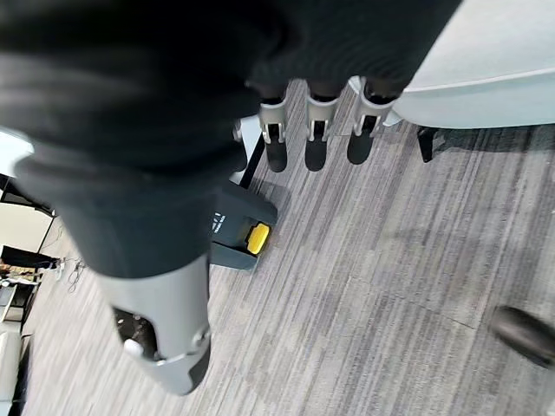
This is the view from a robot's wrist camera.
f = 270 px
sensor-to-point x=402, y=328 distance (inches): 24.3
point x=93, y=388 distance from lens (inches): 64.1
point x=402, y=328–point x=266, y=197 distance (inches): 26.6
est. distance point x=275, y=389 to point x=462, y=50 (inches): 34.3
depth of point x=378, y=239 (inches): 28.5
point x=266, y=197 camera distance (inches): 43.9
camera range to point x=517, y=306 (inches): 19.6
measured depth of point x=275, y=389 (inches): 31.1
